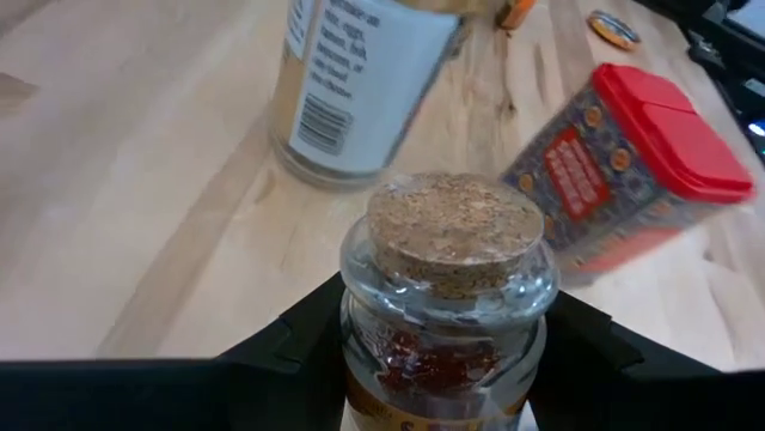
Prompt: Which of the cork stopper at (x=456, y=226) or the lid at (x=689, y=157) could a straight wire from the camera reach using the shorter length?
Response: The cork stopper

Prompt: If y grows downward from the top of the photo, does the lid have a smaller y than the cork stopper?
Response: Yes

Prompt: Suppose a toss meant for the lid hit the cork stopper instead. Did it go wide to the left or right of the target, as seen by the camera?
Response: Left

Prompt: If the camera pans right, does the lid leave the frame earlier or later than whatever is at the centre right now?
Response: Later

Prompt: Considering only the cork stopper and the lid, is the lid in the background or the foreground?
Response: The background

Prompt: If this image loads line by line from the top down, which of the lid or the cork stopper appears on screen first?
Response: The lid

